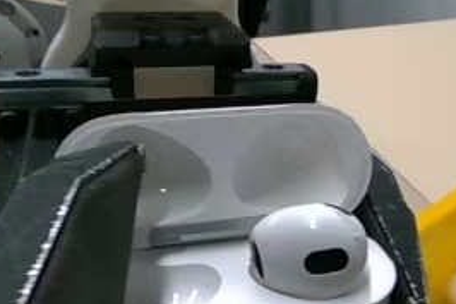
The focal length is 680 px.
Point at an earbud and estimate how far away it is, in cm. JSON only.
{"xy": [307, 249], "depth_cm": 11.0}
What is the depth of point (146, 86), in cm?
15.3
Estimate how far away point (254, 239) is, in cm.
11.3
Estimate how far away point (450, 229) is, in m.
0.378
